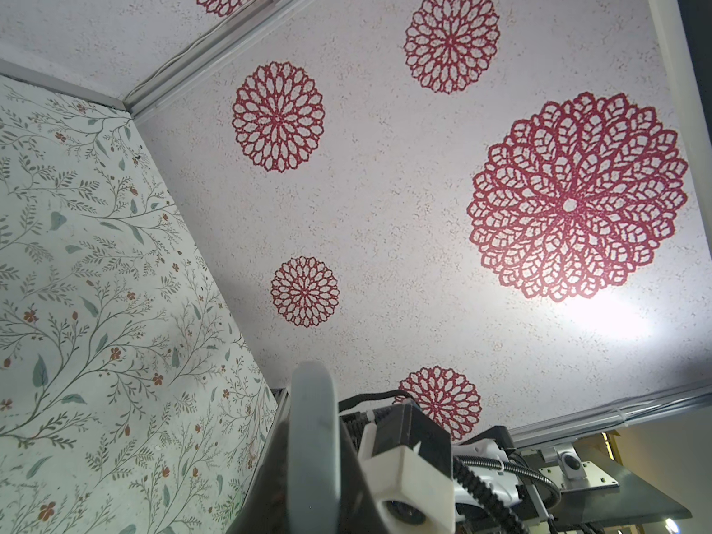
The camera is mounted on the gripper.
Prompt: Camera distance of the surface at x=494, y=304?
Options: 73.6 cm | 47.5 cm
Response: 73.6 cm

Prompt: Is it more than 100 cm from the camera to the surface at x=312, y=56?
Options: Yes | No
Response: No

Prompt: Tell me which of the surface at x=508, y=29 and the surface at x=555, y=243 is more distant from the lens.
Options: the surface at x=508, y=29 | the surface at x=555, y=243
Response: the surface at x=555, y=243

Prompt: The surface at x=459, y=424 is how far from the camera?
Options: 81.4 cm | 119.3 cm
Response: 81.4 cm

